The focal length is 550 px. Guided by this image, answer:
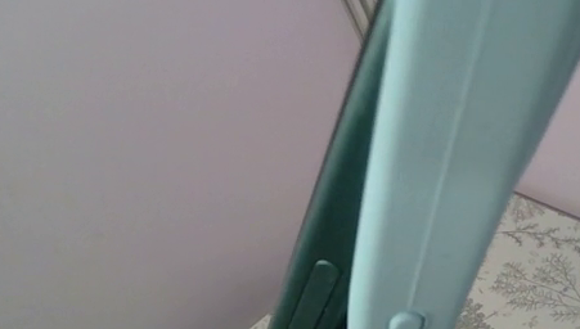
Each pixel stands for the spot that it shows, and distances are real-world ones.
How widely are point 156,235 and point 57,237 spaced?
0.103m

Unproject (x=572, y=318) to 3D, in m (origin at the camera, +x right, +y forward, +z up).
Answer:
(0.266, 0.479, -0.145)

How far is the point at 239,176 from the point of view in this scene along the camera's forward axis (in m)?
0.713

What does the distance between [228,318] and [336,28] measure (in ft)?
1.339

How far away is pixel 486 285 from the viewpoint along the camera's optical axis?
0.565m

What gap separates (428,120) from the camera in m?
0.046

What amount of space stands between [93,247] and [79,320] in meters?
0.091

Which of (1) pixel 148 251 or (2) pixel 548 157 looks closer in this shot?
(2) pixel 548 157

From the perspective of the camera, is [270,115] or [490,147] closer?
[490,147]

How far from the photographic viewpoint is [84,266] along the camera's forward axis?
2.185ft

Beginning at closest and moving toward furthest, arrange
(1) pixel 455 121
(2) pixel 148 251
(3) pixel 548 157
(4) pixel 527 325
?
(1) pixel 455 121
(4) pixel 527 325
(3) pixel 548 157
(2) pixel 148 251

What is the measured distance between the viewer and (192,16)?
2.096 feet

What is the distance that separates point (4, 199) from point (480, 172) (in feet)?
2.111

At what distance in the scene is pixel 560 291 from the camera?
1.675ft

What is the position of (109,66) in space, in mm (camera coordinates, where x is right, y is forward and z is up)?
(-183, 621, 102)

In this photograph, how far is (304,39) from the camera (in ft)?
2.289

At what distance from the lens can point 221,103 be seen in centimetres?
67.8

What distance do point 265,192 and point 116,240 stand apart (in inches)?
7.27

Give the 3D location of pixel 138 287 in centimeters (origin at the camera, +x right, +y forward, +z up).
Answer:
(-17.8, 69.8, -14.8)

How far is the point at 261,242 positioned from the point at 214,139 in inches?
6.18

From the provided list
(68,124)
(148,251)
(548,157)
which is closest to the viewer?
(548,157)

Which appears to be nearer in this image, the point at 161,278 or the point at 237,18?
the point at 237,18

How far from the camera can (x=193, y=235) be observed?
27.90 inches
